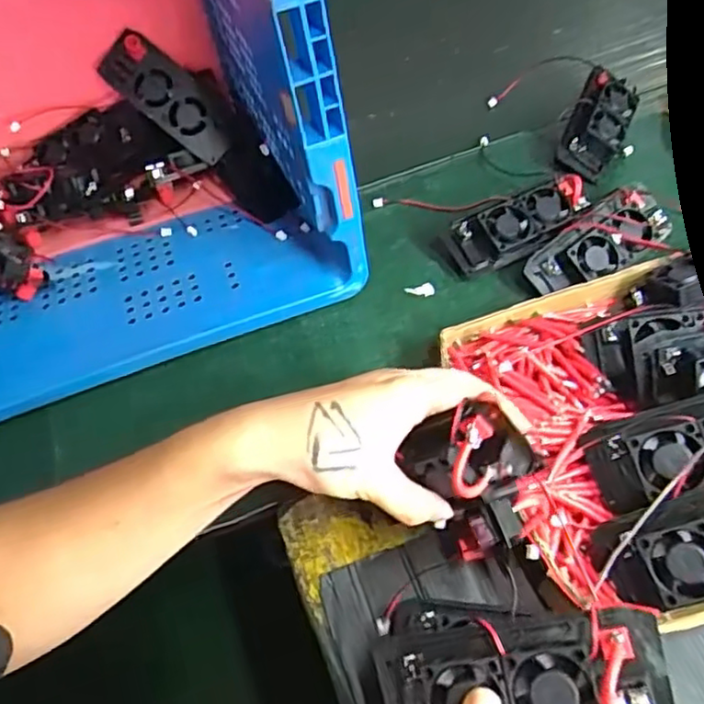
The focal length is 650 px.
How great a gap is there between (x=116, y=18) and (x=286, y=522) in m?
0.498

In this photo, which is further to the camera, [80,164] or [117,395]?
[80,164]

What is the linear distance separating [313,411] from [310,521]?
0.146 meters

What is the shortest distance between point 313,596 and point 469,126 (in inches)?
20.37

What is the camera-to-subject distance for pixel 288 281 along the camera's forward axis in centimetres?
56.9

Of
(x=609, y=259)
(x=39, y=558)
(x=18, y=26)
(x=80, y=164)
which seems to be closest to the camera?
(x=39, y=558)

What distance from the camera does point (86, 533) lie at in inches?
13.95

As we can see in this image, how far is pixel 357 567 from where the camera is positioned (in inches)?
17.22

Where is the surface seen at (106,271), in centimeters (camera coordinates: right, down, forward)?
(-23.2, -7.6, 61.2)

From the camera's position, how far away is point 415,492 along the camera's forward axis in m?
0.361

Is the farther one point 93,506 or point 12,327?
point 12,327

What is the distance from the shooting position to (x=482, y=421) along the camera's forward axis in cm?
34.3

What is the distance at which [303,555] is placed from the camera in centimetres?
45.1

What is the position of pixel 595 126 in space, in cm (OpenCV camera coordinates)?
(23.1, -21.5, 61.6)

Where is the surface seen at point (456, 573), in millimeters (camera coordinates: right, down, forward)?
(70, 148, 433)

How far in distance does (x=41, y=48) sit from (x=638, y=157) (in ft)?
1.911

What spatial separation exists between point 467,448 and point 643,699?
0.137m

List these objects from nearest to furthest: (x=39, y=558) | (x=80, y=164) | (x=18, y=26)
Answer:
(x=39, y=558), (x=18, y=26), (x=80, y=164)

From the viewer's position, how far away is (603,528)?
16.09 inches

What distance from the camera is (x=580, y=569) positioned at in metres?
0.407

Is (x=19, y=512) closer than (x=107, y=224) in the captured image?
Yes

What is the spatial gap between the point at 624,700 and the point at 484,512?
0.115 metres

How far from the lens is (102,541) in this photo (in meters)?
0.354
